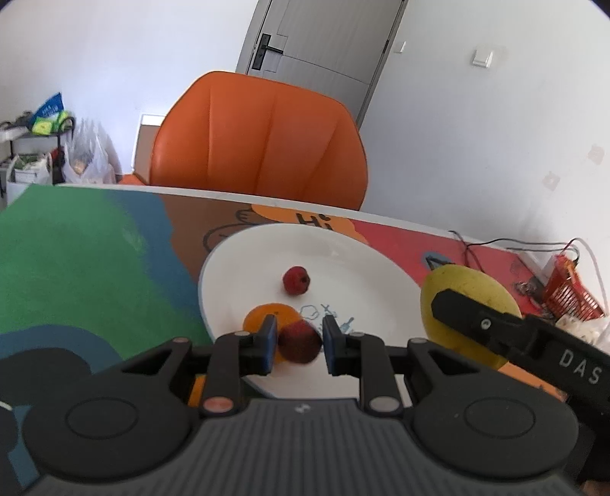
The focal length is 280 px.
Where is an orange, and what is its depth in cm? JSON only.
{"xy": [284, 314], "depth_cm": 17.9}
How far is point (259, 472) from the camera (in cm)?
3.9
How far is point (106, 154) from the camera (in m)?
1.295
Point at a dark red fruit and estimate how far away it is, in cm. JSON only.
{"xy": [295, 279], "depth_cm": 24.2}
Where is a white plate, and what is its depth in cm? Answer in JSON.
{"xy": [371, 297], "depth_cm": 26.9}
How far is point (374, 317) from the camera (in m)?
0.255
